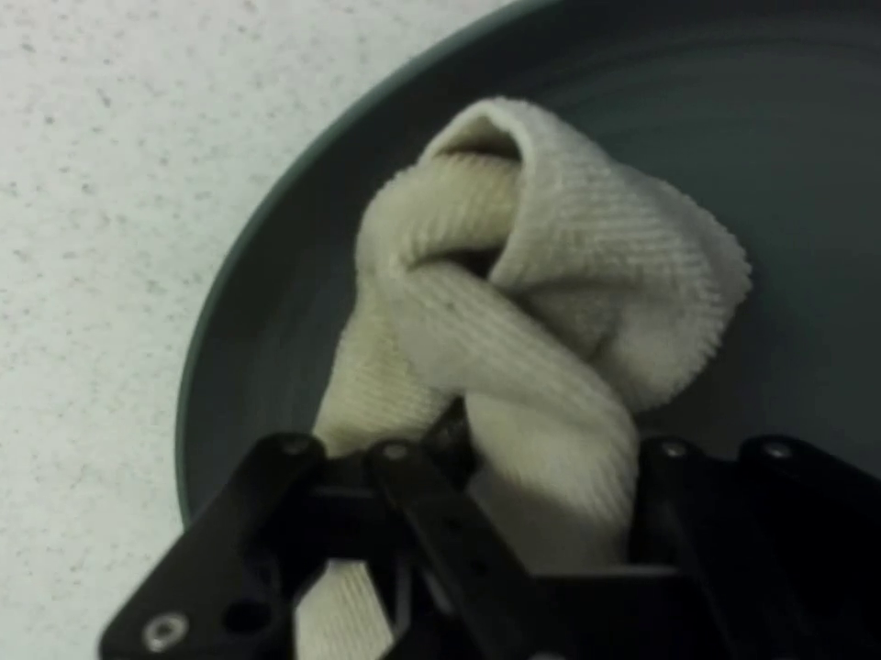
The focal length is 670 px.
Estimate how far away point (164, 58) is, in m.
0.161
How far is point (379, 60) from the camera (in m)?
0.154
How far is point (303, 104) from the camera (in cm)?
16.1
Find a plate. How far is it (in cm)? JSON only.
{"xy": [852, 211], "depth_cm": 14.9}
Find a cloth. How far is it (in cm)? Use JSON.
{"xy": [576, 267], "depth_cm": 12.3}
